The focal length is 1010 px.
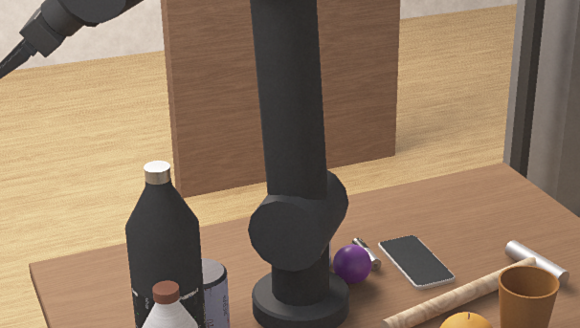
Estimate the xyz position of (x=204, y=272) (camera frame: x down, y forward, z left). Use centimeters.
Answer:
(14.4, 134.2, 11.4)

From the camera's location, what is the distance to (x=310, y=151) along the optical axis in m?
1.30

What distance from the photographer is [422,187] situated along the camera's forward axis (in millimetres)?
1780

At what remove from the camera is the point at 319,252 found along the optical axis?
132.3 cm

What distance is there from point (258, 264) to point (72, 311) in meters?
0.29

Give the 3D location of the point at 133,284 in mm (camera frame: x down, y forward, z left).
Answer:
(146, 1221, 189)

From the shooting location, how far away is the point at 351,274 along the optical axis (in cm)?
147.7

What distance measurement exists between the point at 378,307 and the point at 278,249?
203mm

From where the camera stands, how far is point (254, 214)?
133.2 centimetres

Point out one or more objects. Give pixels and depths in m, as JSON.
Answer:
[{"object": "phone", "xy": [416, 262], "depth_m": 1.543}, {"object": "ball", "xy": [352, 264], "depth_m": 1.473}, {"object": "hammer", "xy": [469, 291], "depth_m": 1.443}]

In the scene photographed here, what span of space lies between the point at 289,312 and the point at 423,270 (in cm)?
25.0

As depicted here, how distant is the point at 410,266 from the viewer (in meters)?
1.53

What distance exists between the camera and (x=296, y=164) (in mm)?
1301

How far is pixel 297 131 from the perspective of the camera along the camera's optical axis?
1281 millimetres
